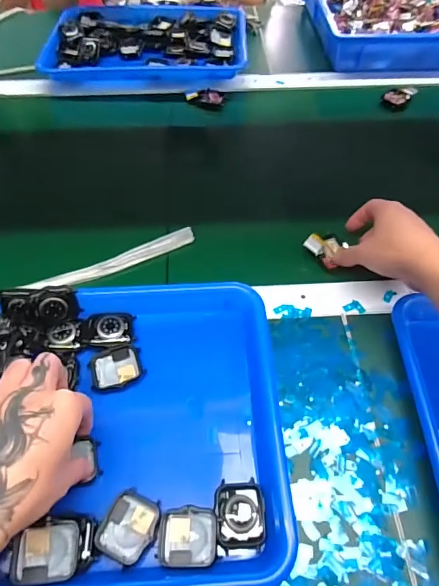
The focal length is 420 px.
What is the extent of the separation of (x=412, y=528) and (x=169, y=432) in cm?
20.3

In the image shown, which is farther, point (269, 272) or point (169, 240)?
point (269, 272)

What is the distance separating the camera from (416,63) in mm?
687

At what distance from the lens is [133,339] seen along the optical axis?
0.405 m

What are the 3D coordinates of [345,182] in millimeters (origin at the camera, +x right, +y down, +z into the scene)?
(348, -305, 1160)

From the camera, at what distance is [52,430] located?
0.269 metres

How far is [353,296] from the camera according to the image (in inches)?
17.52

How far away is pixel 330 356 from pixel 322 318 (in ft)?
0.136

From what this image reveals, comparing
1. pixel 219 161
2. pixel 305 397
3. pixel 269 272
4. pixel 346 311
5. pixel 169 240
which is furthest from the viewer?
pixel 219 161

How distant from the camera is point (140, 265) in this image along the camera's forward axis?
471 millimetres

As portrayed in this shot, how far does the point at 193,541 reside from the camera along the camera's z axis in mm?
314

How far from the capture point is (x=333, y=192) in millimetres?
1179

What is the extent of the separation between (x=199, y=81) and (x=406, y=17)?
1.212 ft

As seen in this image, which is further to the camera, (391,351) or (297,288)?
(297,288)

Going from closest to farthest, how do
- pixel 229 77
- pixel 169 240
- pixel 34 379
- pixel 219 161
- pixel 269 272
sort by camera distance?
pixel 34 379 → pixel 169 240 → pixel 229 77 → pixel 269 272 → pixel 219 161

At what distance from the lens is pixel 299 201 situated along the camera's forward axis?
1.202 meters

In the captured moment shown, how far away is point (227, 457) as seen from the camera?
1.153 ft

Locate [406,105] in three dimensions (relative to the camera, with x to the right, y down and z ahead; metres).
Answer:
(0.291, -0.291, 0.648)

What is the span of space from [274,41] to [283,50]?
3.3 cm

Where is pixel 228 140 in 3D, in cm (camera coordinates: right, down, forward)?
(2.6, -41.7, 114.7)

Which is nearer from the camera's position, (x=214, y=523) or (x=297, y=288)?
(x=214, y=523)

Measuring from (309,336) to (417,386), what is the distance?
106 mm

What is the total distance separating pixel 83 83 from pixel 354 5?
0.509 m
